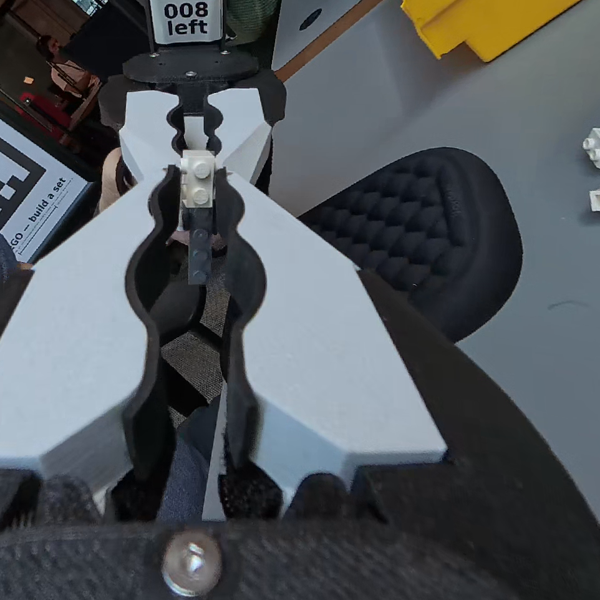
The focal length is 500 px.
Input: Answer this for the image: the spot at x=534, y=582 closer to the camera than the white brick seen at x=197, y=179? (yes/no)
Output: Yes.
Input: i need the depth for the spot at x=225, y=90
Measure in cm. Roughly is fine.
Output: About 23 cm from the camera.
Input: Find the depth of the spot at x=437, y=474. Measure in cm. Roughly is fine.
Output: Estimated at 7 cm.
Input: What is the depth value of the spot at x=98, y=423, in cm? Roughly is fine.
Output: The depth is 7 cm.
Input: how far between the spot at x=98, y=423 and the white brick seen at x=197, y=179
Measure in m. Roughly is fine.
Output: Just about 0.09 m.
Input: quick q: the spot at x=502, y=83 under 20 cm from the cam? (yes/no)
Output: No.
